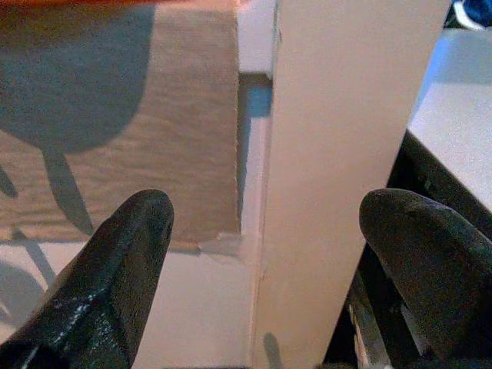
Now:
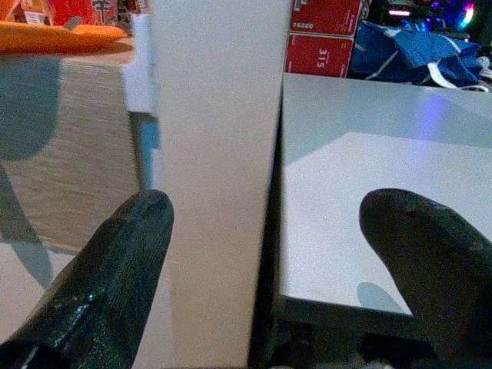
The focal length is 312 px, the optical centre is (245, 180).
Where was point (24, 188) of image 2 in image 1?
[88, 179]
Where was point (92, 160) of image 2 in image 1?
[182, 138]
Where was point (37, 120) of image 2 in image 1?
[116, 92]
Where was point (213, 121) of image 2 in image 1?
[341, 81]
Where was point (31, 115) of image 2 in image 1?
[109, 86]
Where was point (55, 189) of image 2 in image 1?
[130, 176]
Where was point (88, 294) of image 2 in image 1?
on the gripper
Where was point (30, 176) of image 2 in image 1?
[98, 163]
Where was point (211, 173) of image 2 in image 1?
[327, 143]
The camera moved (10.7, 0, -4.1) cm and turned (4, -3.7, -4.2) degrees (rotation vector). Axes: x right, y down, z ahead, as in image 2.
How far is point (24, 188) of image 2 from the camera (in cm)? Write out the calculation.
Match in image 1: (88, 179)
Lens distortion: small
Without the rotation = (88, 179) rotated by (-4, 3.7, 4.2) degrees = (112, 190)
Parallax in x = 112 - 24 = 88 px
Pixels from centre = 112 - 245 = -133 px
Depth = (focal length · move right - pixels from centre · move ahead) / parallax = (312 · 10.7 - (-133) · (-4.1)) / 88 = (3338.4 - 545.3) / 88 = 2793.1 / 88 = 31.7 cm
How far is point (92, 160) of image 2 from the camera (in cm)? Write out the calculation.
Match in image 1: (182, 138)
Lens distortion: small
Without the rotation = (182, 138) rotated by (-4, 3.7, 4.2) degrees = (205, 157)
Parallax in x = 205 - 92 = 113 px
Pixels from centre = 205 - 245 = -40 px
Depth = (focal length · move right - pixels from centre · move ahead) / parallax = (312 · 10.7 - (-40) · (-4.1)) / 113 = (3338.4 - 164) / 113 = 3174.4 / 113 = 28.1 cm
